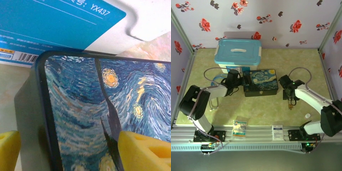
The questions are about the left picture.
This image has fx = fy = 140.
I want to know how far the Starry-Night box at (96, 107) is from the camera. A rough figure will do. Reply in plain English.
=> That's 0.09m.
How far left or right of the fingertips is the Starry-Night box at (96, 107)? A rough figure will do. Reply in plain English.
=> Something like 0.02m right.
